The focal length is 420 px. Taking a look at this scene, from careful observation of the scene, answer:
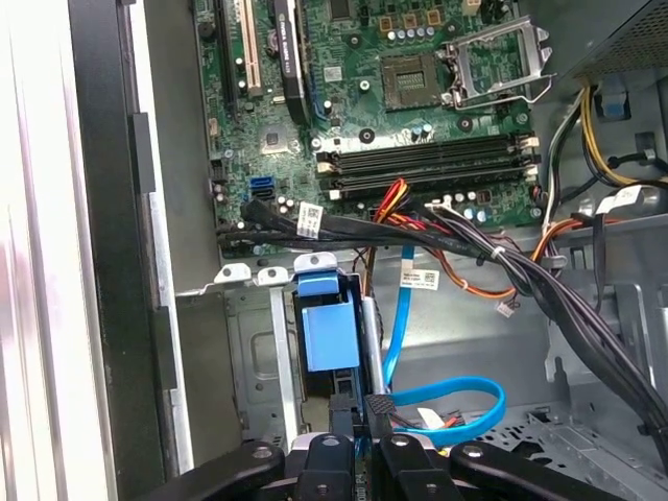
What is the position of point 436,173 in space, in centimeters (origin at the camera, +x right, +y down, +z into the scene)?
(7.7, -5.9, 30.1)

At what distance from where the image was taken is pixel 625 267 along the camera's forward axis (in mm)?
226

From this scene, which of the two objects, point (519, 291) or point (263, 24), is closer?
point (519, 291)

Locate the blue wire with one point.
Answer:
(451, 385)

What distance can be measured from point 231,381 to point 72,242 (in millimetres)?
171

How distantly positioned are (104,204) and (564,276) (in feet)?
0.915

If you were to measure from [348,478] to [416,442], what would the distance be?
3.0 centimetres

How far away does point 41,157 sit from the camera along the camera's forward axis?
0.333 m

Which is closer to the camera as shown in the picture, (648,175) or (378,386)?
(378,386)

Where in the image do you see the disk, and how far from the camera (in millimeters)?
[332, 332], 168 millimeters

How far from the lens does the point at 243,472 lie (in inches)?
3.78

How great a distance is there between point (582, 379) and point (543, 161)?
161mm

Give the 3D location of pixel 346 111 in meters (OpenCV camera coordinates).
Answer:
(0.011, -0.109, 0.313)

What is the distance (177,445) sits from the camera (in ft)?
0.512

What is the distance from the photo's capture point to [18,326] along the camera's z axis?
329mm

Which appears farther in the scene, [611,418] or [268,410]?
[268,410]

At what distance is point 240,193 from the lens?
1.017 feet

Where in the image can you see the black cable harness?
[585,303]

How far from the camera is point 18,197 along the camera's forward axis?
0.332 metres

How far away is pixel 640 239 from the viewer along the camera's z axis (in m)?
0.212
